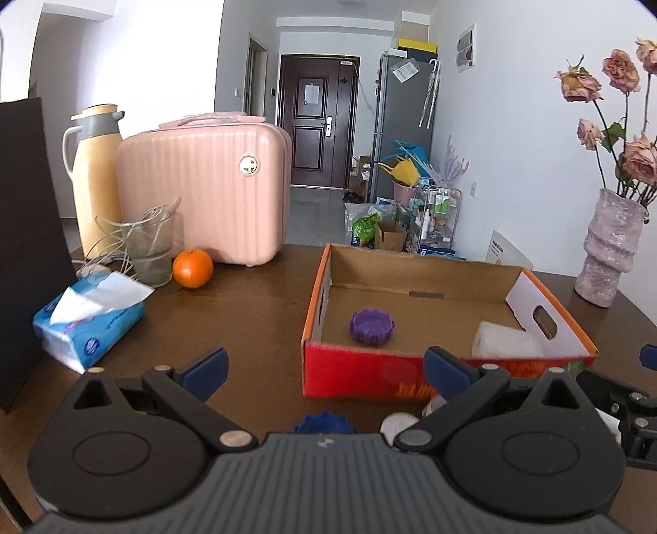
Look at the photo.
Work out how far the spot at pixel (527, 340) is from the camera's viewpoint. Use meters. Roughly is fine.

0.31 meters

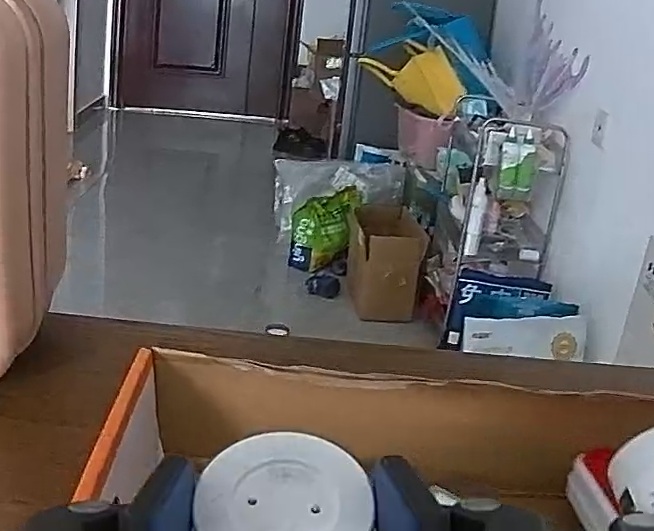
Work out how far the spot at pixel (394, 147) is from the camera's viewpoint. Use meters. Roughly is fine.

2.94 meters

